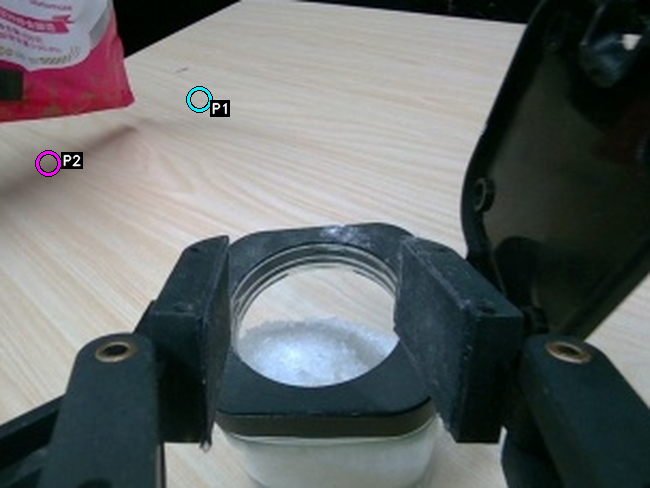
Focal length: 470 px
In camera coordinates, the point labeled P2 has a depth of 15.5 inches.
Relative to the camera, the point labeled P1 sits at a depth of 17.5 inches.
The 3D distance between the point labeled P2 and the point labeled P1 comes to 6.0 inches.
